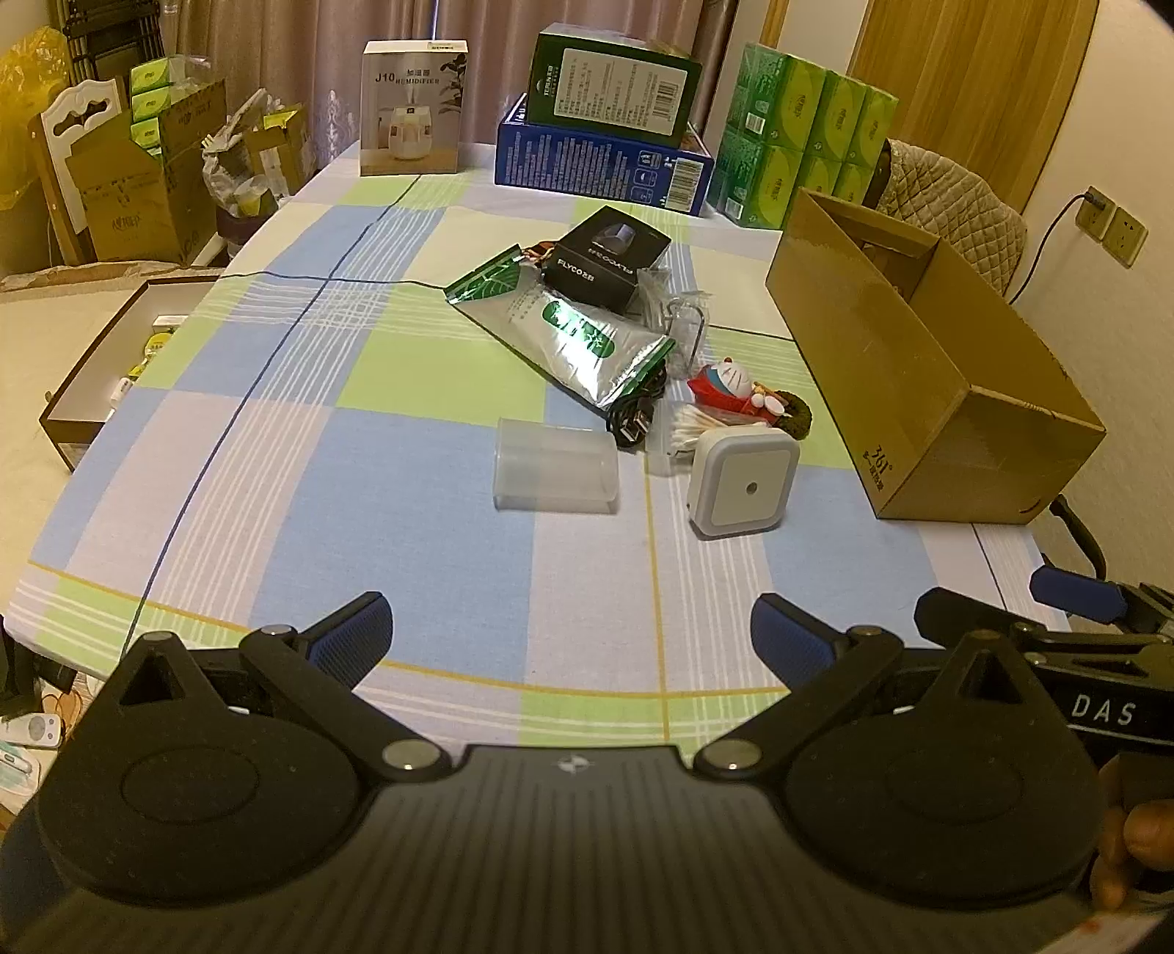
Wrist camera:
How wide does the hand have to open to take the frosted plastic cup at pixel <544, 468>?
Somewhere near 8 centimeters.
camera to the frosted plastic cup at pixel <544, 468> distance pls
Its depth is about 34 centimeters.
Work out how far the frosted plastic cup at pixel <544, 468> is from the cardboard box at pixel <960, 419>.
28 centimeters or so.
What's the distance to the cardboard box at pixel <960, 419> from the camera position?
The camera is 29 centimeters from the cardboard box at pixel <960, 419>.
